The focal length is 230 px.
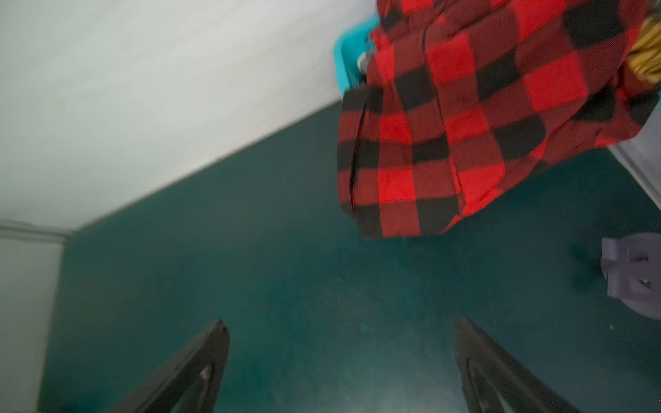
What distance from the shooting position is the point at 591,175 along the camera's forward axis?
29.7 cm

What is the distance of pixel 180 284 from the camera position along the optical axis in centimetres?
47.1

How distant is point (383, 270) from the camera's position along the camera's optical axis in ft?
1.146

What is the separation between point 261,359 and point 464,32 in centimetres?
50.6

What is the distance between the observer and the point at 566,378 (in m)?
0.256

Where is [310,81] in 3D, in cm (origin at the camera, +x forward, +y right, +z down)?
(43.3, -4.6, -20.9)

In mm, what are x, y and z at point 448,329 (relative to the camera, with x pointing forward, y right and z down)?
(303, 148, 157)

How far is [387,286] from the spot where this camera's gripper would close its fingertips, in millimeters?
267

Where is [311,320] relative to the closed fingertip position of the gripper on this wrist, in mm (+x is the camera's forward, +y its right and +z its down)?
(270, -36, 126)

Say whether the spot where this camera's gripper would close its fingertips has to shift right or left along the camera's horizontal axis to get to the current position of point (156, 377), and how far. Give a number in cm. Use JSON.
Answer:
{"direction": "left", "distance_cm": 4.7}

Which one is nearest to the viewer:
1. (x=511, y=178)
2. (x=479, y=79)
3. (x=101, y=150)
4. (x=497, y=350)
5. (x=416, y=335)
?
(x=497, y=350)

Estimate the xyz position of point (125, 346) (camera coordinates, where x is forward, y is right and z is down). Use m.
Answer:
(0.474, -0.431, 0.279)

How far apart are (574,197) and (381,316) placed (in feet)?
0.952

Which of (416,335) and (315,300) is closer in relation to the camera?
(416,335)

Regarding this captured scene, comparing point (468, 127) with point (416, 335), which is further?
point (416, 335)

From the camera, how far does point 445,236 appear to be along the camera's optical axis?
1.096 ft

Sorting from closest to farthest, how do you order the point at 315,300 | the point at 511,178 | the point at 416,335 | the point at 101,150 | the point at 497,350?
the point at 497,350 → the point at 511,178 → the point at 416,335 → the point at 315,300 → the point at 101,150

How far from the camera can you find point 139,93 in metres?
0.373

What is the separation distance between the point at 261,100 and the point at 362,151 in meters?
0.260

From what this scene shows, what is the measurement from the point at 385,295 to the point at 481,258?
0.138 metres

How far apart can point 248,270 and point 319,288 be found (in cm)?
14.6

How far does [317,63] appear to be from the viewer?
40.7 cm

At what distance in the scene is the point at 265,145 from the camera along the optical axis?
0.500m

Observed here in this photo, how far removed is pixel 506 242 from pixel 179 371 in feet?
1.194

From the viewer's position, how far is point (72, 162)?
45.1 cm

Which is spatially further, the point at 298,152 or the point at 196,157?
the point at 196,157

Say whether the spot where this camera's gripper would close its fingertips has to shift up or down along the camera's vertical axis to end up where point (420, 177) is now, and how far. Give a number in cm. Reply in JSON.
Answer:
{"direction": "up", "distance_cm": 7.5}
